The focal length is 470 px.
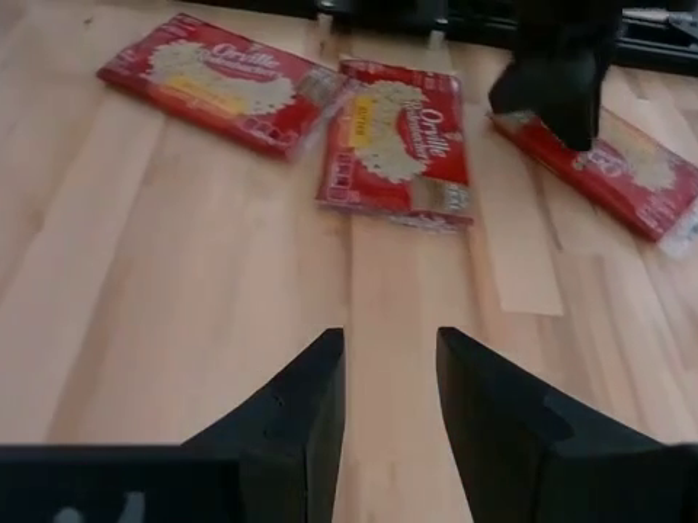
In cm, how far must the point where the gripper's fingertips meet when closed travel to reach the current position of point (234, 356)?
15.3

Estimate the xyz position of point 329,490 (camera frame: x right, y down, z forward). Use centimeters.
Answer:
(-0.3, 3.9, 8.0)

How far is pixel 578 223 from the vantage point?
0.34m

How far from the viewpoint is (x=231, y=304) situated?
0.26 metres

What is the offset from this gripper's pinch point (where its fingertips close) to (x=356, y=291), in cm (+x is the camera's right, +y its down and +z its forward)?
(-0.6, -0.2, 16.8)

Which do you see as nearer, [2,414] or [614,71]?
[2,414]

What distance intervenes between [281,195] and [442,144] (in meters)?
0.13

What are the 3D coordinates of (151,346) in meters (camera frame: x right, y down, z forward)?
(-0.100, 0.043, 0.238)

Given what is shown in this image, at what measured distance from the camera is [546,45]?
31.6 cm

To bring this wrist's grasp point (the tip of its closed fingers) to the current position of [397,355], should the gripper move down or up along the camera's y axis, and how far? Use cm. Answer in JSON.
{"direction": "down", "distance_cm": 3.2}

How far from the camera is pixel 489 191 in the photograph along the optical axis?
1.130ft

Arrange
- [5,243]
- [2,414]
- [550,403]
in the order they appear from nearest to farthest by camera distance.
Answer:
[550,403]
[2,414]
[5,243]

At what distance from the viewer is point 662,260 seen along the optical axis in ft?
1.08

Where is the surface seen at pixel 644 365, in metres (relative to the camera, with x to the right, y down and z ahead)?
(0.176, 0.062, 0.276)

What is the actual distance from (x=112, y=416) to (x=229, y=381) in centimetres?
5.4

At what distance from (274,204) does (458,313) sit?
0.445 ft

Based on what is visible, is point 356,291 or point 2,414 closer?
point 2,414

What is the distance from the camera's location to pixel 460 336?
9.8 centimetres

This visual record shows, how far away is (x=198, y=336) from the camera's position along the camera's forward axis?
24.5 centimetres

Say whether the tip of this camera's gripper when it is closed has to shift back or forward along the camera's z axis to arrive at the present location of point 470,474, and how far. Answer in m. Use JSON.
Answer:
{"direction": "back", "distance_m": 0.025}

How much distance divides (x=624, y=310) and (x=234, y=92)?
314 mm

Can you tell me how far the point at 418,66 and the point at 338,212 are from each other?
204mm

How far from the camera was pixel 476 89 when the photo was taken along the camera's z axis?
1.392 feet

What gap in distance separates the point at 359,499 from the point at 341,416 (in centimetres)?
14.3

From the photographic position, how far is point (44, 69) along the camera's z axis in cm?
35.6

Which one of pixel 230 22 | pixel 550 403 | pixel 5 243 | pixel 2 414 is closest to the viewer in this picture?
pixel 550 403

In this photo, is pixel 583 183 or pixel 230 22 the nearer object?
pixel 583 183
